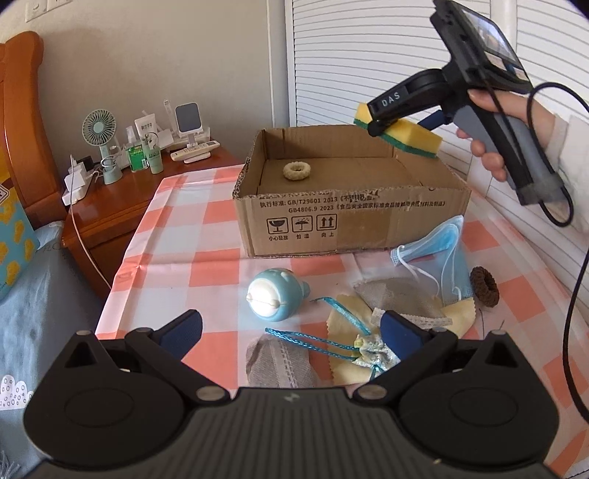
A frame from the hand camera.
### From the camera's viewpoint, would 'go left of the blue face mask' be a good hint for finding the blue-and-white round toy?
yes

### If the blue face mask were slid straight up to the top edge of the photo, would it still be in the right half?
yes

